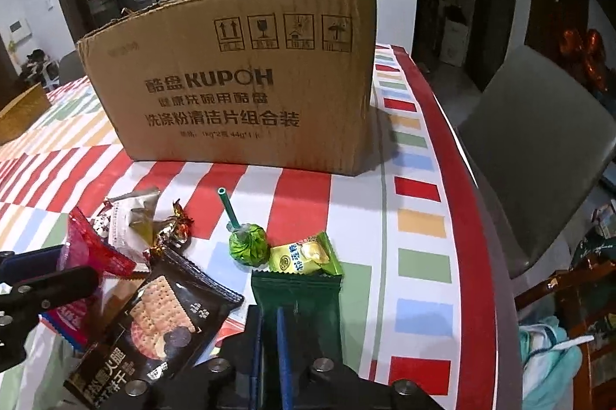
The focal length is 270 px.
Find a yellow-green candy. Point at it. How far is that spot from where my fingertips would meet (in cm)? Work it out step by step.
Where the fingertips would meet: pixel (271, 314), depth ≈ 12.9 cm
Yellow-green candy: pixel (305, 256), depth ≈ 15.9 cm
Forward = object depth - fingertip depth = 15.9 - 12.9 = 3.0 cm
Right of the fingertips ≈ 2.0 cm
Down from the fingertips ≈ -2.7 cm
Straight-line distance = sqrt(forward^2 + right^2 + down^2) = sqrt(3.0^2 + 2.0^2 + (-2.7)^2) = 4.5 cm
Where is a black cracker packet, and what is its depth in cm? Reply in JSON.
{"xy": [160, 328], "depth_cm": 14.0}
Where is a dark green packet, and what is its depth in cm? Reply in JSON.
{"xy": [305, 302], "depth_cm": 13.5}
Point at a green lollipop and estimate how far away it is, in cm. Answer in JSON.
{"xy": [250, 245], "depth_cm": 16.0}
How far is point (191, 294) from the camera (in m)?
0.15
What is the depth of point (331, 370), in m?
0.07
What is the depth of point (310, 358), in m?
0.08
